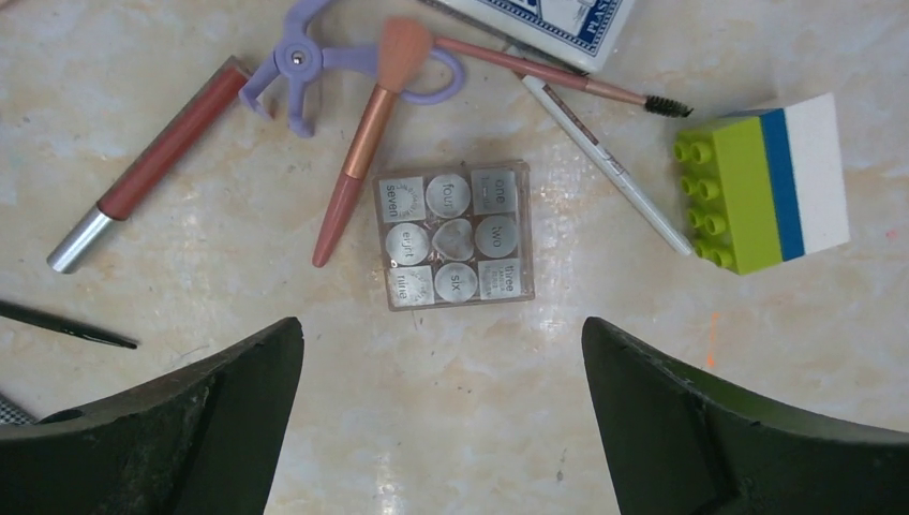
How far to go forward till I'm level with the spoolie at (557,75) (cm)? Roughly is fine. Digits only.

11

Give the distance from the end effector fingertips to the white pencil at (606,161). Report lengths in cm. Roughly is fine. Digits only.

11

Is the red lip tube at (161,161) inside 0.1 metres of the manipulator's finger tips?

No

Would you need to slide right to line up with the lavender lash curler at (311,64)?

No

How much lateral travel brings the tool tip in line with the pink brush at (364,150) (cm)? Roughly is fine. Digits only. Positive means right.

-3

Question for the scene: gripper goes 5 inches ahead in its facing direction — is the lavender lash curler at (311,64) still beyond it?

No

